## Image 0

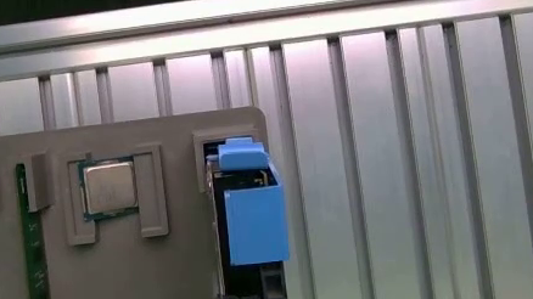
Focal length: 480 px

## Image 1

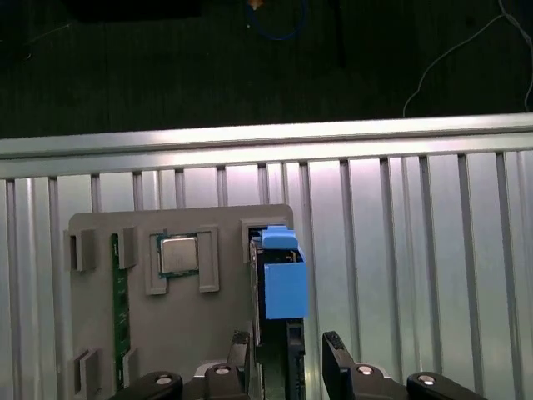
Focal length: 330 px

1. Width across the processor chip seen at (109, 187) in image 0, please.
3.2 centimetres
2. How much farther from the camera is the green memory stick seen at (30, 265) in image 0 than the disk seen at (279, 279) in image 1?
13.9 centimetres
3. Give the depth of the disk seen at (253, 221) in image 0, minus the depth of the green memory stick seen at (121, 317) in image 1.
-12.6 centimetres
